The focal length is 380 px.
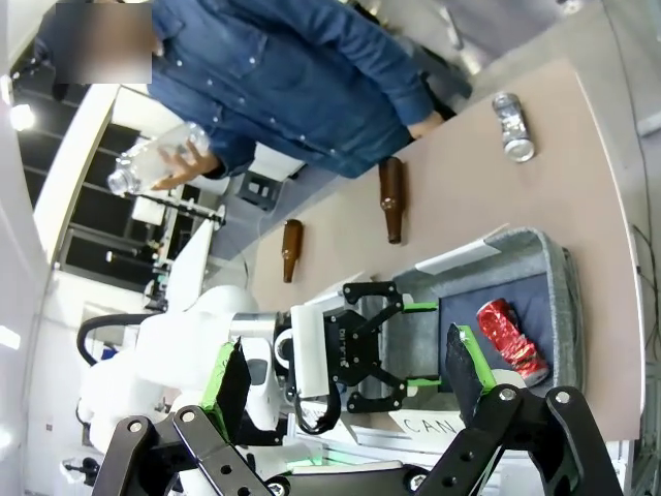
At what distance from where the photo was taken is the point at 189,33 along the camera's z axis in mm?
551

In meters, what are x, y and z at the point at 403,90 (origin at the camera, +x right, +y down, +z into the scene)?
(0.154, -0.325, 0.670)

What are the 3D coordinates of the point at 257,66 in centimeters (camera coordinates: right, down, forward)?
(-11.7, -34.1, 60.4)

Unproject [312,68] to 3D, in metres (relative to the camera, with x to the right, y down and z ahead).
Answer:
(-0.021, -0.352, 0.639)

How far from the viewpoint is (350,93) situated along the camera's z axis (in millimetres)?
699

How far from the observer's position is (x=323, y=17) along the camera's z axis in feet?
1.845

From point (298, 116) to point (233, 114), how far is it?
0.134m

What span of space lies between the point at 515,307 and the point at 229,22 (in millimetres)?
627

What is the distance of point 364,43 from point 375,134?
0.217m

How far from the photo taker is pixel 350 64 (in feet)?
2.199

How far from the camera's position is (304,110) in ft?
2.318

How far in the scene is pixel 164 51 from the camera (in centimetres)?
58.5

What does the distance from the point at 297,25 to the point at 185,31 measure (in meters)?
0.200

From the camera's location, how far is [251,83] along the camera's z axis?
24.96 inches

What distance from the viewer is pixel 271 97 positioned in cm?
67.1

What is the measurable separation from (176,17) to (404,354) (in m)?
0.705

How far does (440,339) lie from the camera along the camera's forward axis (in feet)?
1.846

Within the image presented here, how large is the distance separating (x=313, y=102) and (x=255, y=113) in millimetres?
117
